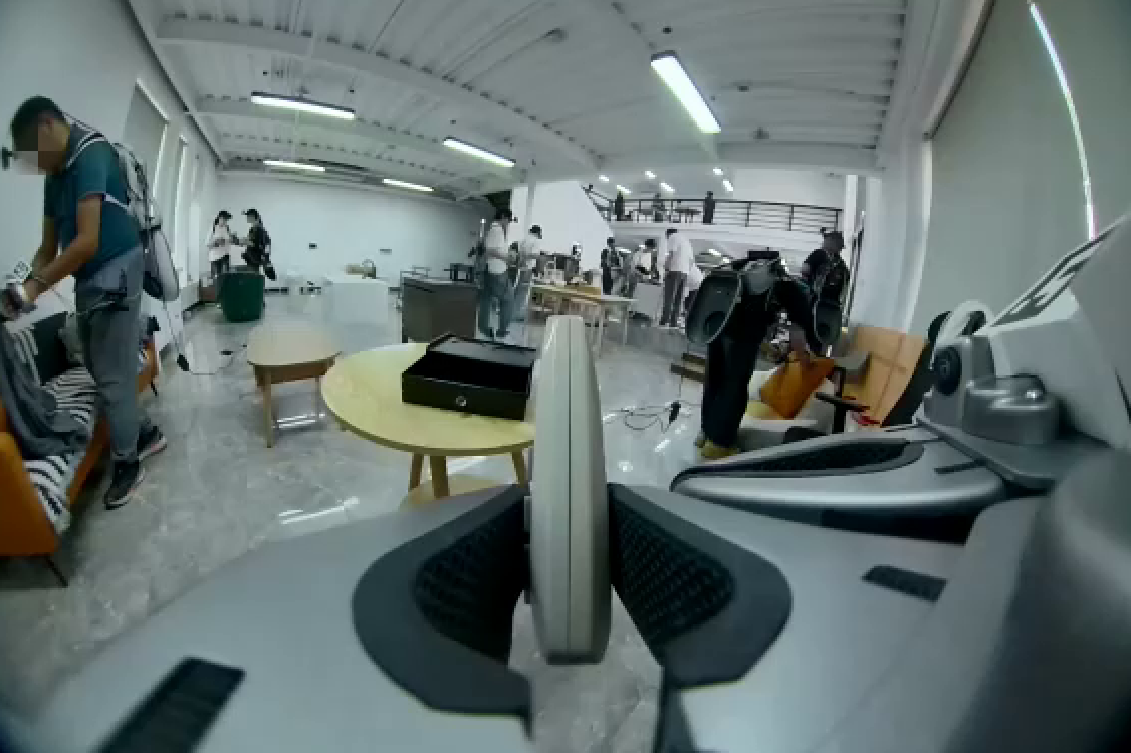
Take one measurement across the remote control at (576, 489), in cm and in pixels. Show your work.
Real size: about 2.4 cm
Endpoints: (530, 490), (605, 489)
Size in the image = sqrt((605 - 530)^2 + (490 - 489)^2) = 75 px
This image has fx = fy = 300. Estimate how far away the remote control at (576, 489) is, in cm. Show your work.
Distance from the camera = focal length * real size / size in the image = 300 * 2.4 / 75 = 9.6 cm
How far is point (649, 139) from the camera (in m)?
3.847
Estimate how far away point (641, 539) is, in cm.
8.3
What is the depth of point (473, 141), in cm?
421.8
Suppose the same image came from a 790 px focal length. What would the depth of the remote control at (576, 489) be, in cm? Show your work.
Distance from the camera = focal length * real size / size in the image = 790 * 2.4 / 75 = 25.3 cm
